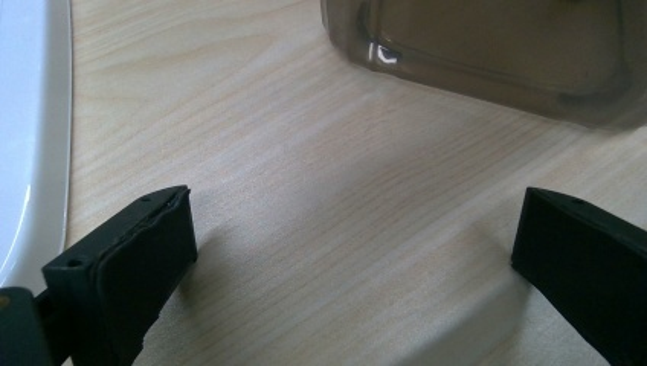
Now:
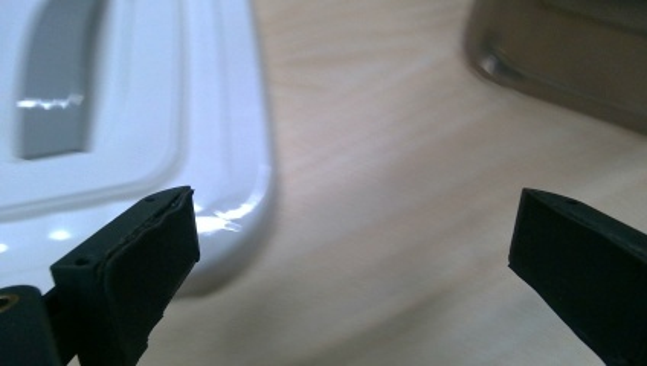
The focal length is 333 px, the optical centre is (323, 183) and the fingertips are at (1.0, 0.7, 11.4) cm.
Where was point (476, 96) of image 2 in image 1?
[347, 88]
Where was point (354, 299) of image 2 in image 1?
out of view
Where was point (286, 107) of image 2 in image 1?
[94, 129]
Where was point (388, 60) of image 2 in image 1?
[239, 52]
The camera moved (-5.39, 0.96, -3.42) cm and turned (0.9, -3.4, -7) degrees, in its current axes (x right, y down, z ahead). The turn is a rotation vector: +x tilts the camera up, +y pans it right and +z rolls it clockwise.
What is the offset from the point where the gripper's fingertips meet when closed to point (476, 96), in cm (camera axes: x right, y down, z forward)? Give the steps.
Same point in image 1: (347, 88)
Lens distortion: small
With the camera's turn undone = (347, 88) rotated by (-0.9, 3.4, 7) degrees = (378, 98)
Parallax in x = 378 - 476 = -98 px
Pixels from centre = 378 - 323 = 55 px
Depth = (focal length * move right - pixels from centre * move ahead) / parallax = (333 * (-5.39) - 55 * (-3.42)) / (-98) = (-1794.87 - (-188.1)) / (-98) = -1606.77 / (-98) = 16.4 cm
Right of the camera = (x - centre x) * depth / focal length = (476 - 323) * 16.4 / 333 = 7.5 cm
Down from the camera = (y - centre y) * depth / focal length = (96 - 183) * 16.4 / 333 = -4.3 cm
From the fingertips = (right, down, depth) - fingertips = (7.5, -4.3, 16.4) - (1.0, 0.7, 11.4) = (6.5, -5.0, 5.0) cm
Would the fingertips close on that exact spot? no
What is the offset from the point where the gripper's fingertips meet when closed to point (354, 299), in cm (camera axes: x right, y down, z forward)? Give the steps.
Same point in image 1: out of view, so can't triangulate
Estimated depth ≈ 11.9 cm
Right of the camera = (x - centre x) * depth / focal length = (354 - 323) * 11.9 / 333 = 1.1 cm
Down from the camera = (y - centre y) * depth / focal length = (299 - 183) * 11.9 / 333 = 4.1 cm
From the fingertips = (right, down, depth) - fingertips = (1.1, 4.1, 11.9) - (1.0, 0.7, 11.4) = (0.1, 3.4, 0.5) cm
Would the fingertips close on that exact spot? no
